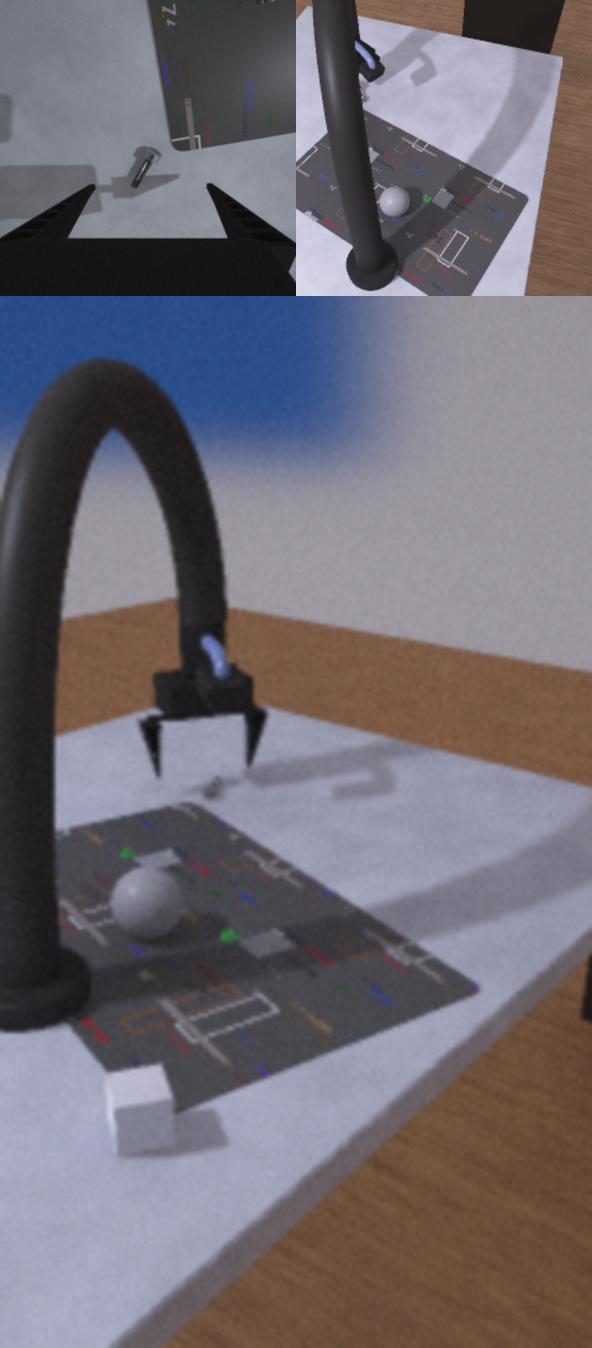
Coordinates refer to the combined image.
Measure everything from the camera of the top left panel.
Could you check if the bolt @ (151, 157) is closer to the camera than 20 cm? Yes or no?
yes

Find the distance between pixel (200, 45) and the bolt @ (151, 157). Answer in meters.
0.096 m

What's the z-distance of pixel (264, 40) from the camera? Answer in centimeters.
9.9 cm

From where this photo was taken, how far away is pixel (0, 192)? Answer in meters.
0.175 m

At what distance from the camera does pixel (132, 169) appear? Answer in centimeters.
15.0 cm

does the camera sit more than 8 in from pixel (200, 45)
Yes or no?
no

